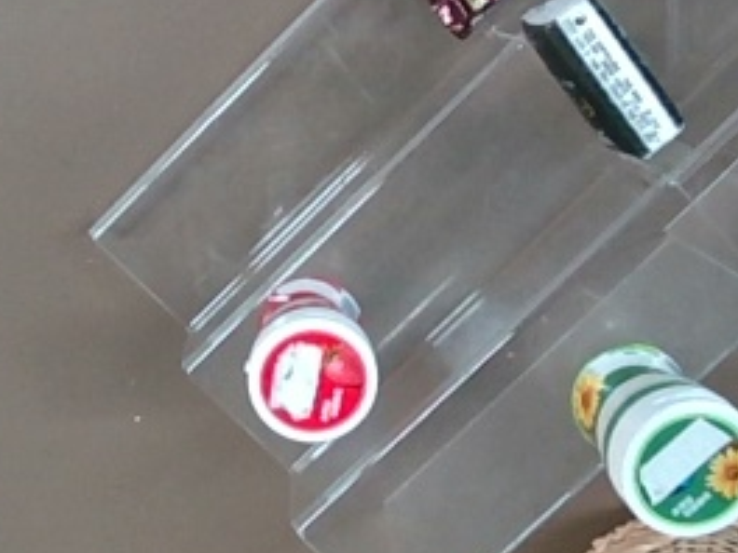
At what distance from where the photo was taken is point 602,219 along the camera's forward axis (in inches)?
23.83

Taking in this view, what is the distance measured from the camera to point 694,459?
0.392m

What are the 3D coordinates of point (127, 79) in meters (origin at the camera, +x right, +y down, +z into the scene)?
(-0.129, -0.105, 0.582)

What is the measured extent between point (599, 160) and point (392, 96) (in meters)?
0.117

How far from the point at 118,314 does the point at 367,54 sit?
0.647ft

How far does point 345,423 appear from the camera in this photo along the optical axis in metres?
0.425

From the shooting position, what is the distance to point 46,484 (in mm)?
626

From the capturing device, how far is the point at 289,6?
57.9 centimetres

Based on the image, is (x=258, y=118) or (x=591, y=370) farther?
(x=258, y=118)

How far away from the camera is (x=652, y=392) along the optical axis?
15.95 inches

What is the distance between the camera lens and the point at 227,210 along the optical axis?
1.968 feet

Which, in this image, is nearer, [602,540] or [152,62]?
[152,62]

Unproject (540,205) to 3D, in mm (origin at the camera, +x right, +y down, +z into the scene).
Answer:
(93, -39, 606)

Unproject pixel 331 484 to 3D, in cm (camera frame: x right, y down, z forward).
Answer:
(-2.1, 11.4, 61.4)

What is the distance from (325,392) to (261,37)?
0.783 feet

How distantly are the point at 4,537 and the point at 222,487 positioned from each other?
0.127 m

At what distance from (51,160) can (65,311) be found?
0.084 meters

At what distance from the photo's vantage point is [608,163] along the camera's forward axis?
1.969 ft

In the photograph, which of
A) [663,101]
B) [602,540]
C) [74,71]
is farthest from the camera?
[602,540]

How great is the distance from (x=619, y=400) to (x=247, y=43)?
0.282 m

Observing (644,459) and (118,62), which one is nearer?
(644,459)

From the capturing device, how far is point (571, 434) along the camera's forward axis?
53.5cm

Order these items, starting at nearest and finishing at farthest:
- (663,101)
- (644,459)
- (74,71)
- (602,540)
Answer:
1. (644,459)
2. (663,101)
3. (74,71)
4. (602,540)
